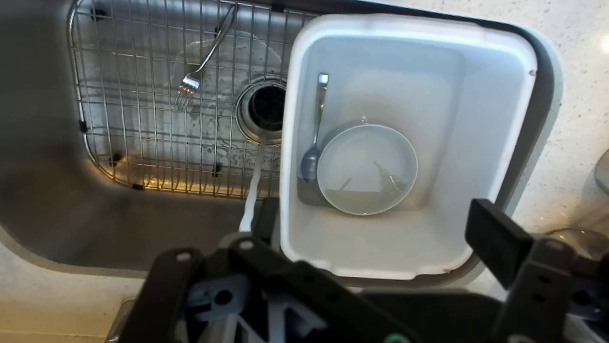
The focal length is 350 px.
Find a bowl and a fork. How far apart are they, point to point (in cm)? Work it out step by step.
Bowl: pixel (366, 168), depth ≈ 62.9 cm
Fork: pixel (204, 62), depth ≈ 58.5 cm
Gap across the image ≈ 33.0 cm
Depth gap = 62.9 - 58.5 = 4.4 cm
Straight-line distance = √(gap across the image² + depth gap²) = √(33.0² + 4.4²) = 33.3 cm
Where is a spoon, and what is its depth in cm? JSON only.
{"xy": [317, 129], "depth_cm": 62.1}
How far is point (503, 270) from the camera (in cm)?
13.2
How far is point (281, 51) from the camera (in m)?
0.592
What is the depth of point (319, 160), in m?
0.602
